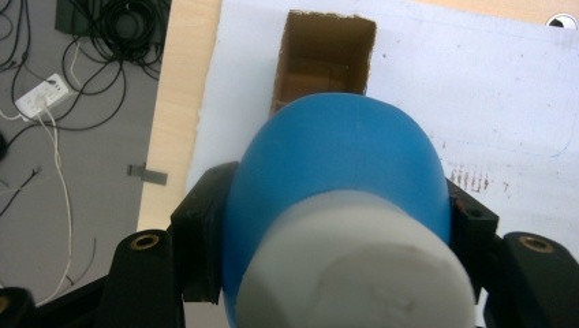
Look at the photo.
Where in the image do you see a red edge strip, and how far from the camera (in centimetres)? I don't see any red edge strip in this image.
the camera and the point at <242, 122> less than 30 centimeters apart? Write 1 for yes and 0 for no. 0
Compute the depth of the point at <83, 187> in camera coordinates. 119.1 centimeters
